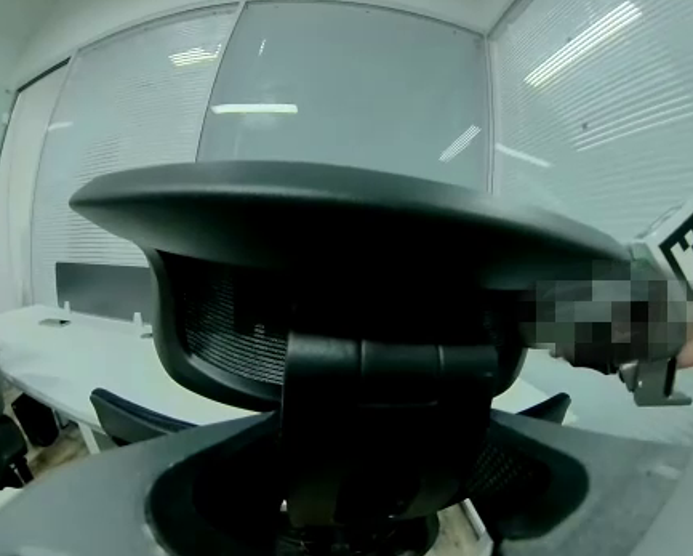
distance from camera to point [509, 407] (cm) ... 48.5
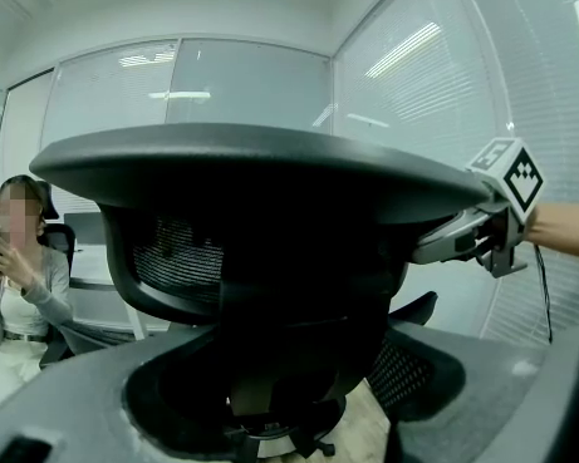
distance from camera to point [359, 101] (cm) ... 103.2
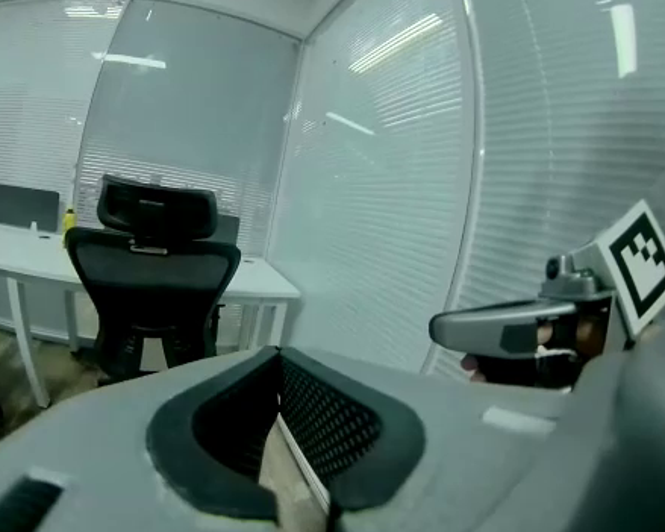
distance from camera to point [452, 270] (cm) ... 54.4
